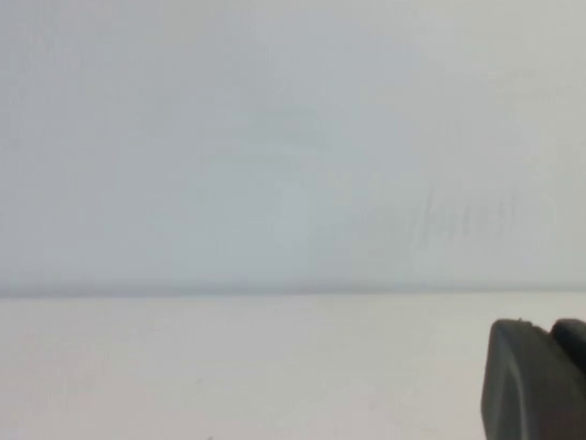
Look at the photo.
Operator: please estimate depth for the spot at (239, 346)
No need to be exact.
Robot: 63 cm.
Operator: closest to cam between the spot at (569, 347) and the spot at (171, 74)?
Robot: Should be the spot at (569, 347).
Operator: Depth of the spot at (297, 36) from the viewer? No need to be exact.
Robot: Approximately 65 cm.
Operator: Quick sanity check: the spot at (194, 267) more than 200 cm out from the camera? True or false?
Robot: False.
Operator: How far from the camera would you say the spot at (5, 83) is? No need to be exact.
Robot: Depth: 67 cm.
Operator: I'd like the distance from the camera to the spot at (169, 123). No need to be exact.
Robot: 68 cm from the camera.
